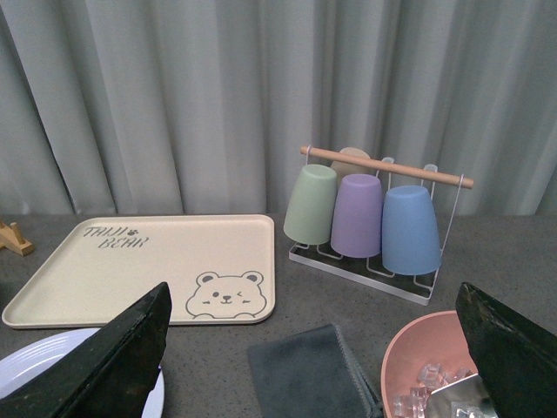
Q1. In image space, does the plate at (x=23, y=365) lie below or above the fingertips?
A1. Below.

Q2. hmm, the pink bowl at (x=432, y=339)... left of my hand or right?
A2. right

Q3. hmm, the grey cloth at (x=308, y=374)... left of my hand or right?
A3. right

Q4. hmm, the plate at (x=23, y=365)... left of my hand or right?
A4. left

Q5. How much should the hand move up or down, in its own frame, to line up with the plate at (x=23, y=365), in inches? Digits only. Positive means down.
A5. 10.9

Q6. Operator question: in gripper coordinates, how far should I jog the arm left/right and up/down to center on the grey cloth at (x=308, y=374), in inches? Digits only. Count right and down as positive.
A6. (1.0, 11.4)

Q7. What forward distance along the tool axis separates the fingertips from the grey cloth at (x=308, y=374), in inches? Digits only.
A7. 6.8

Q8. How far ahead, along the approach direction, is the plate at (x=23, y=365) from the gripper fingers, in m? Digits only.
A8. 0.175

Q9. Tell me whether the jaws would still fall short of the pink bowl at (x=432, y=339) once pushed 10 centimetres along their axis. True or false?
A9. True.

